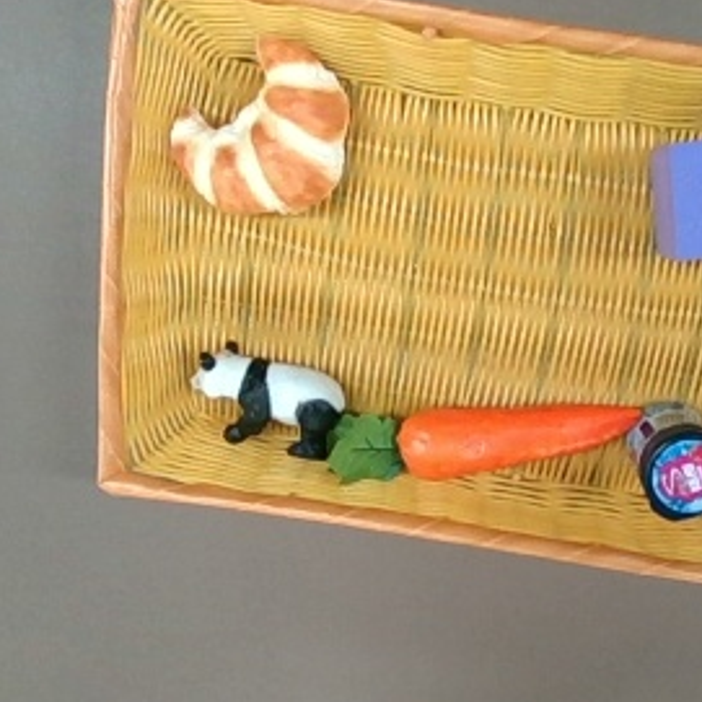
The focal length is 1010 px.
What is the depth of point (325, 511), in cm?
56.6
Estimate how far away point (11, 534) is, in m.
0.64
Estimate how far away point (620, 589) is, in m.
0.64
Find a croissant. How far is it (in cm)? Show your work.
Location: (278, 159)
Edges: (210, 202), (333, 76)
Apparent span = √((333 - 210)² + (202 - 76)²) = 176 px
Actual span ≈ 9.6 cm
Distance from the camera = focal length · actual span / apparent span = 1010 · 9.6 / 176 = 55.1 cm
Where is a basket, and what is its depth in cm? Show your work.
Location: (480, 265)
Edges: (421, 534), (499, 20)
Apparent span = √((499 - 421)² + (534 - 20)²) = 520 px
Actual span ≈ 27.7 cm
Distance from the camera = focal length · actual span / apparent span = 1010 · 27.7 / 520 = 53.8 cm
